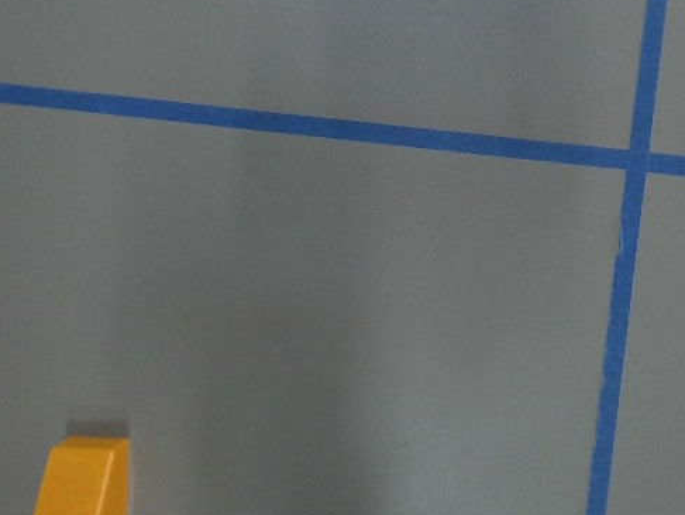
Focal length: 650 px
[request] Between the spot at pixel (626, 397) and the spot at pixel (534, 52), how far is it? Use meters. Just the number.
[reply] 0.177
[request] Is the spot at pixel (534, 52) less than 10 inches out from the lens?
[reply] nope
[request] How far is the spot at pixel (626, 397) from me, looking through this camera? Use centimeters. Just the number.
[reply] 32.0
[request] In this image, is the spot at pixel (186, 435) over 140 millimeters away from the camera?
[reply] yep
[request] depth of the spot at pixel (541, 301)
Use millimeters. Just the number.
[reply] 321
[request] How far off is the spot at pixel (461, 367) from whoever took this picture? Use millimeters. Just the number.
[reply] 326
